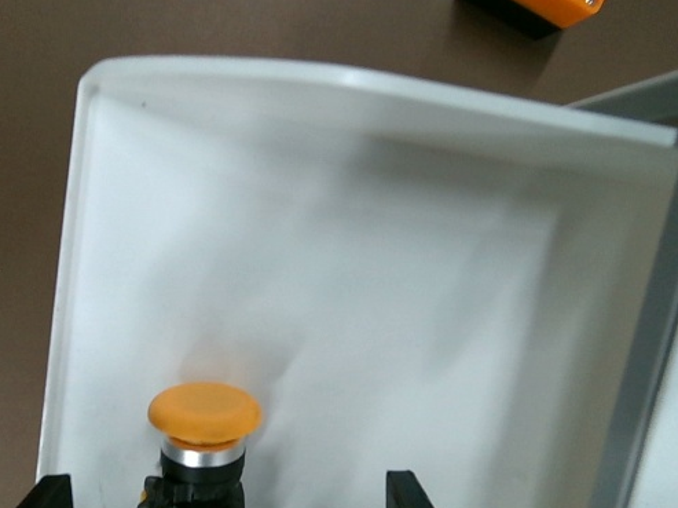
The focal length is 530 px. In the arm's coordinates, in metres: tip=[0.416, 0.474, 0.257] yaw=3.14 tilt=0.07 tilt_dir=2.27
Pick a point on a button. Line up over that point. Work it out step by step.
Button: pixel (197, 492)
Going straight down, the gripper lands at: (229, 466)
Gap right in the picture ≈ -0.011 m
Gap up in the picture ≈ -0.008 m
Picture right, in the arm's axes = (cos(yaw), sin(yaw)) = (cos(3.14), sin(3.14)) = (-1.000, 0.002)
Picture up, in the arm's axes = (-sin(yaw), cos(yaw)) = (-0.002, -1.000)
Move = gap right × picture right + gap up × picture up = -0.011 × (-1.000, 0.002) + (-0.008) × (-0.002, -1.000) = (0.011, 0.008) m
Target = tip + move = (0.416, 0.474) + (0.011, 0.008) = (0.427, 0.482) m
Distance to move = √(0.011² + 0.008²) = 0.014 m
Lined up already (within 0.02 m)? 0.014 < 0.02, so yes
